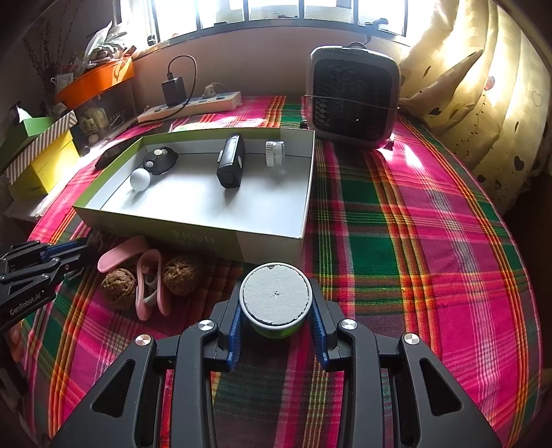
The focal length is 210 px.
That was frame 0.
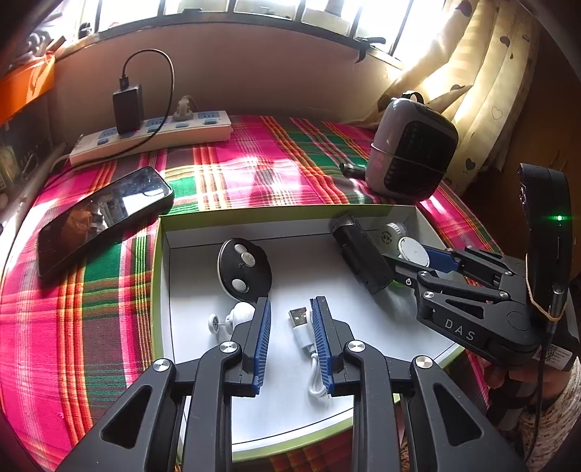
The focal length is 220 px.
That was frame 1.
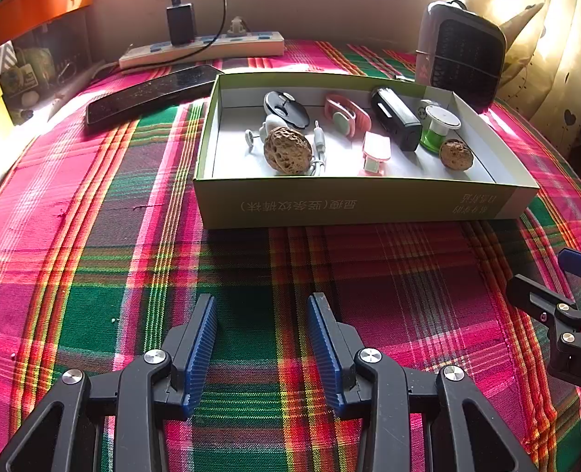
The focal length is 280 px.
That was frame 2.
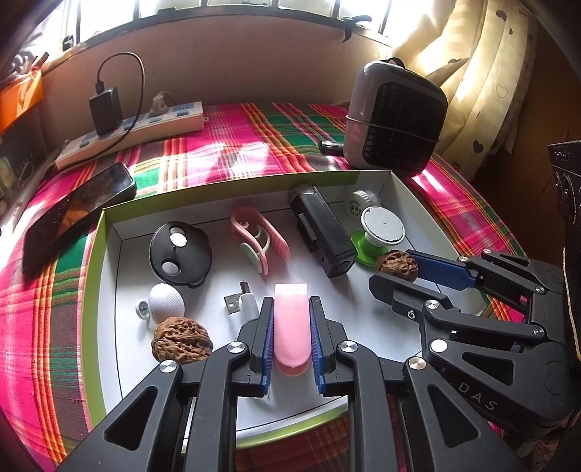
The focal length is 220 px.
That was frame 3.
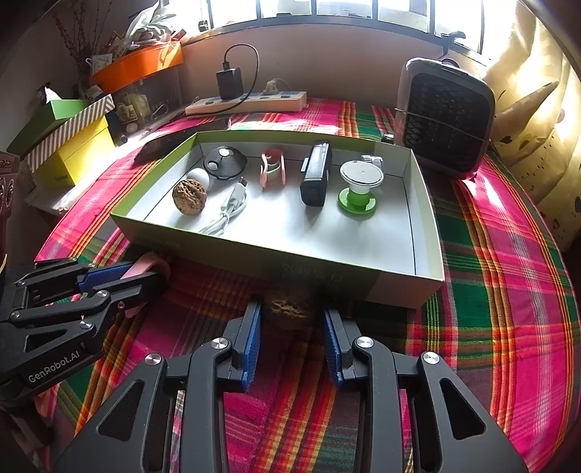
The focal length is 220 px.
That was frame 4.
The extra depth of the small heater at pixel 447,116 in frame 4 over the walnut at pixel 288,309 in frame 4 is 57 millimeters.
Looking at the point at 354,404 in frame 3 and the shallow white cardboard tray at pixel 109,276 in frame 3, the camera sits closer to the point at 354,404 in frame 3.
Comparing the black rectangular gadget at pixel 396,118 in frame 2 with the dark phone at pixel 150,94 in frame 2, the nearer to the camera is the black rectangular gadget.
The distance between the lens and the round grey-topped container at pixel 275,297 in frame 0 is 94 millimeters.
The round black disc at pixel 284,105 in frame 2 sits 207 millimeters from the camera.
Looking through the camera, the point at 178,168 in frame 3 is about 202 millimeters away.
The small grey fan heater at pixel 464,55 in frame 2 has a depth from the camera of 233 millimeters.
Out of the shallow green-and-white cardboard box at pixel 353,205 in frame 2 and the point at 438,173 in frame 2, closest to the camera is the shallow green-and-white cardboard box at pixel 353,205 in frame 2.
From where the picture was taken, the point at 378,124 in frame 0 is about 209 millimeters away.
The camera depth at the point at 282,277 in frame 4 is 127 millimeters.
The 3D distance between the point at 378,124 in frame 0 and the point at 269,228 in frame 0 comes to 185 millimeters.
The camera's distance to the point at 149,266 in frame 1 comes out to 143 millimeters.
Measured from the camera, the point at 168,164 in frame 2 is 188 millimeters away.
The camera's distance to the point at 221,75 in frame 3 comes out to 331 millimeters.
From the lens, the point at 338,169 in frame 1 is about 298 millimeters away.
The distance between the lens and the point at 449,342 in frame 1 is 153 millimeters.
